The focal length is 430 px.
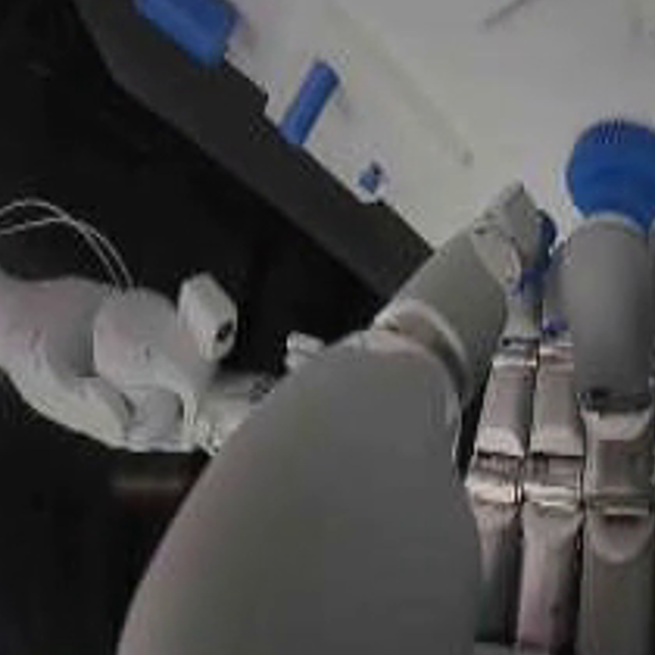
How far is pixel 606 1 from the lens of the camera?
0.098m

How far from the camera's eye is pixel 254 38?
0.264m

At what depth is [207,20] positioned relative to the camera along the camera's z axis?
9.37 inches

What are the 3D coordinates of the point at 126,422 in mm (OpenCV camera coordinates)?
(-173, 59, 343)

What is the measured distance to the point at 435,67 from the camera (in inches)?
7.16

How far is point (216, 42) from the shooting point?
9.67 inches

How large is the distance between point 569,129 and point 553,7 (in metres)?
0.051

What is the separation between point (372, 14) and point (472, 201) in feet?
0.405

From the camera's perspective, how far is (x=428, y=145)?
234mm

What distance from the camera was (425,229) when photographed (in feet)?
1.164

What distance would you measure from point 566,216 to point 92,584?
153.1 cm

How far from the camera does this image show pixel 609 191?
0.139 m

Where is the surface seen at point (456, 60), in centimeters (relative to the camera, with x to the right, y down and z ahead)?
(5.2, -9.5, 16.9)

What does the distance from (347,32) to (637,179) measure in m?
0.142

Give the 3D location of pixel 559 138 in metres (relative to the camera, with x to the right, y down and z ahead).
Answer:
(0.098, -0.070, 0.161)

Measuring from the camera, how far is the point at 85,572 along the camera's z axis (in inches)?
47.05
